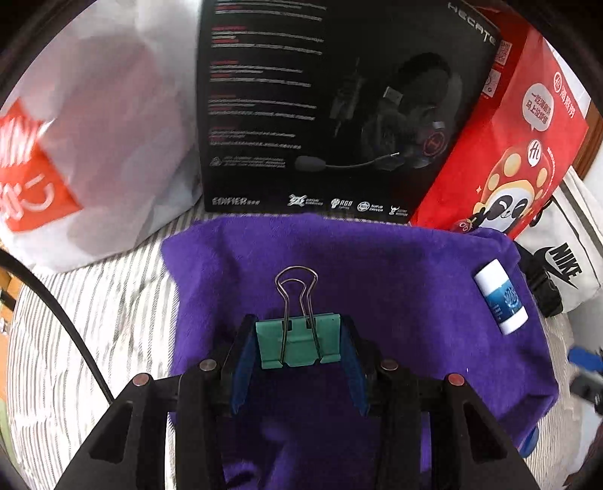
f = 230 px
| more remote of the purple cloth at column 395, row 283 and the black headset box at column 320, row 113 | The purple cloth |
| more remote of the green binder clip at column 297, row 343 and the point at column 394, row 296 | The point at column 394, row 296 |
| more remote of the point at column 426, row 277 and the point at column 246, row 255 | The point at column 426, row 277 |
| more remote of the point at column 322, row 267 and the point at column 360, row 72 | The point at column 322, row 267 |
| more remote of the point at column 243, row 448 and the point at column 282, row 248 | The point at column 282, row 248 |
